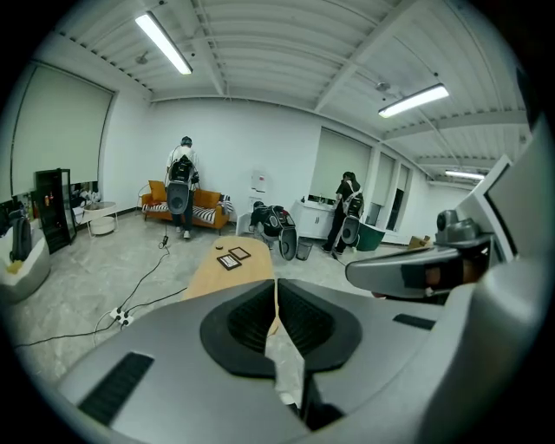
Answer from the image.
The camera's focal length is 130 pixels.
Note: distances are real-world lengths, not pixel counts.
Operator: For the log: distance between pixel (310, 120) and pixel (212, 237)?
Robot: About 2.88 m.
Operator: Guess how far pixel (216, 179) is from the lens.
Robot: About 2.32 m.
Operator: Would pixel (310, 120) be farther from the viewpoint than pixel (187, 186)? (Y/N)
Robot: Y.
